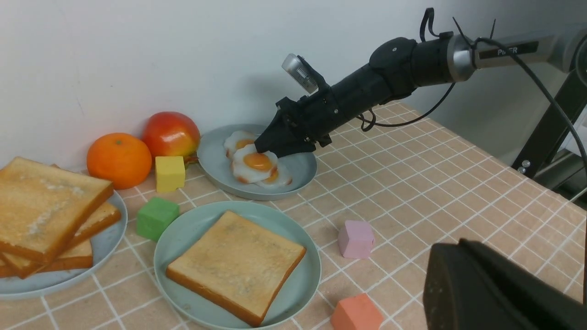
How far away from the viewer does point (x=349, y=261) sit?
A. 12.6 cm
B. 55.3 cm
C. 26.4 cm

B

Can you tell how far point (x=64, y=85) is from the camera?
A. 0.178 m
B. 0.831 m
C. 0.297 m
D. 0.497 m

D

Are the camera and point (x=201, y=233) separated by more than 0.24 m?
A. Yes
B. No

A

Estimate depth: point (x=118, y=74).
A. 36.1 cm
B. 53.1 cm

B

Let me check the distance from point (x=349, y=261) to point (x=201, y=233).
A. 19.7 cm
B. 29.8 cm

A

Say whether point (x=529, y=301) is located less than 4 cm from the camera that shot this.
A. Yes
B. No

B

